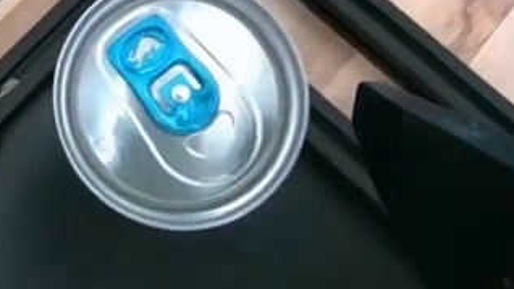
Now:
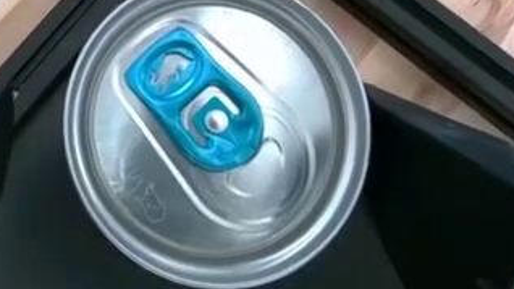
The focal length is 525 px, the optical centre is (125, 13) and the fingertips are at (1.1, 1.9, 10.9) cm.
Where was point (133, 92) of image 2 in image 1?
[113, 66]
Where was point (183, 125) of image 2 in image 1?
[153, 95]
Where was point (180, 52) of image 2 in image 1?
[154, 35]
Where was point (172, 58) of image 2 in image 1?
[147, 40]
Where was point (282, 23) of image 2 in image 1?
[242, 17]
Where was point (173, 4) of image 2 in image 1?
out of view
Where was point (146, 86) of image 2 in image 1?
[124, 62]
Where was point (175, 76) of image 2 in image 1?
[148, 55]
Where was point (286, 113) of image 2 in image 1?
[240, 91]
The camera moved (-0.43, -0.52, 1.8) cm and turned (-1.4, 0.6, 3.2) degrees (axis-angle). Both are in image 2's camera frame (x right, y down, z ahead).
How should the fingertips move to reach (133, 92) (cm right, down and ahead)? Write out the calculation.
In image 1: (113, 66)
Lens distortion: small
With the camera's turn undone = (113, 66) rotated by (1.4, -0.6, -3.2) degrees = (110, 54)
Parallax in y = 54 − 92 = -38 px
Pixels from centre = 54 − 13 = 41 px
Depth = (focal length × move down − pixels from centre × move ahead) / parallax = (525 × (-0.52) − 41 × 1.8) / (-38) = (-273 − 73.8) / (-38) = -346.8 / (-38) = 9.1 cm
Right of the camera = (x − centre x) × depth / focal length = (133 − 125) × 9.1 / 525 = 0.1 cm
Down from the camera = (y − centre y) × depth / focal length = (92 − 13) × 9.1 / 525 = 1.4 cm
From the fingertips = (right, down, depth) − fingertips = (0.1, 1.4, 9.1) − (1.1, 1.9, 10.9) = (-1.0, -0.5, -1.8) cm
If I closed now, would that point be between the fingertips? maybe
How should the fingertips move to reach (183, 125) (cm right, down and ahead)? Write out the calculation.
In image 1: (153, 95)
Lens distortion: small
With the camera's turn undone = (153, 95) rotated by (1.4, -0.6, -3.2) degrees = (152, 80)
Parallax in y = 80 − 125 = -45 px
Pixels from centre = 80 − 13 = 67 px
Depth = (focal length × move down − pixels from centre × move ahead) / parallax = (525 × (-0.52) − 67 × 1.8) / (-45) = (-273 − 120.6) / (-45) = -393.6 / (-45) = 8.7 cm
Right of the camera = (x − centre x) × depth / focal length = (183 − 125) × 8.7 / 525 = 1.0 cm
Down from the camera = (y − centre y) × depth / focal length = (125 − 13) × 8.7 / 525 = 1.9 cm
From the fingertips = (right, down, depth) − fingertips = (1.0, 1.9, 8.7) − (1.1, 1.9, 10.9) = (-0.1, 0.0, -2.2) cm
If I closed now, would that point be between the fingertips? yes
